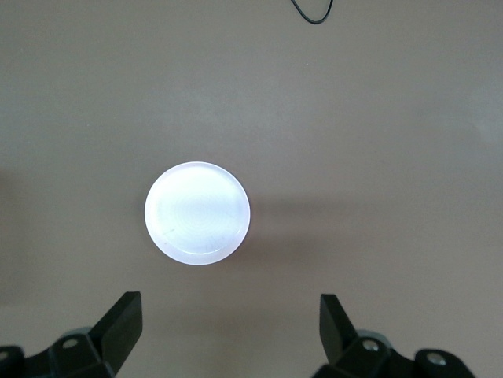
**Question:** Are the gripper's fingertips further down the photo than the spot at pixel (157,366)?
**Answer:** No.

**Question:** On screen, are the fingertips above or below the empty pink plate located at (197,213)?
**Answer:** In the image, the fingertips are below the empty pink plate located at (197,213).

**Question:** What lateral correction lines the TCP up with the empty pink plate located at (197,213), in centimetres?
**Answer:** That's 8.6 cm left.

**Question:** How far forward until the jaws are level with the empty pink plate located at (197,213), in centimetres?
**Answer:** About 38.6 cm along the axis.

